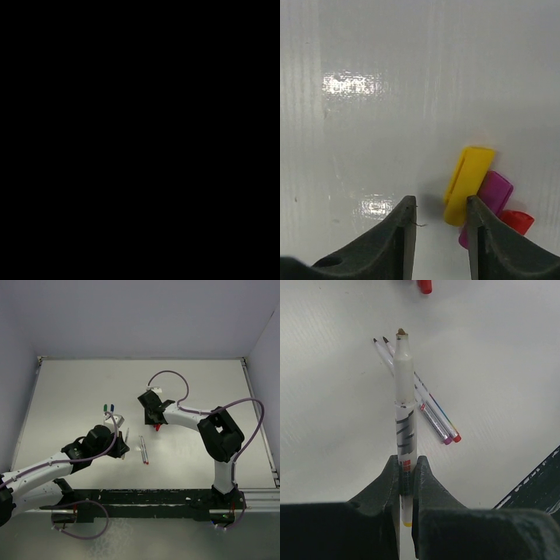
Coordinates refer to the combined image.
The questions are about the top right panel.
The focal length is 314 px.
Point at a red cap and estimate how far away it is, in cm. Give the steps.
Position in the image: (518, 223)
Opposite edges: (504, 210), (529, 227)
Apparent size = √((529 - 504)² + (227 - 210)²) = 30 px
True size ≈ 1.5 cm
Distance from the camera = focal length · true size / apparent size = 314 · 1.5 / 30 = 15.7 cm
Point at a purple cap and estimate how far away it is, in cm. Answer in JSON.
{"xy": [496, 188], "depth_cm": 14.9}
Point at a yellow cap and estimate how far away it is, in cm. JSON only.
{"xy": [468, 182], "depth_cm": 14.9}
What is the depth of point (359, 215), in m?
0.164
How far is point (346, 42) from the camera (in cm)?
13.9
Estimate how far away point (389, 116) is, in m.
0.148
